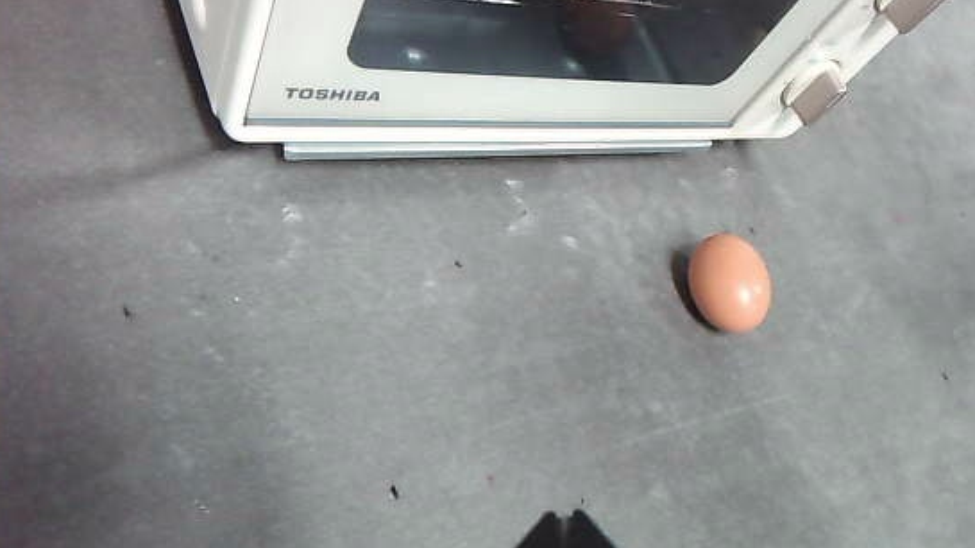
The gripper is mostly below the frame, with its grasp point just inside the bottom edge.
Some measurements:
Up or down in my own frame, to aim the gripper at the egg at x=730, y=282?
down
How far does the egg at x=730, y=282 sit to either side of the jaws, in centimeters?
9.0 to the right
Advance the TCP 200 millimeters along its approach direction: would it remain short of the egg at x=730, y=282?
Yes.
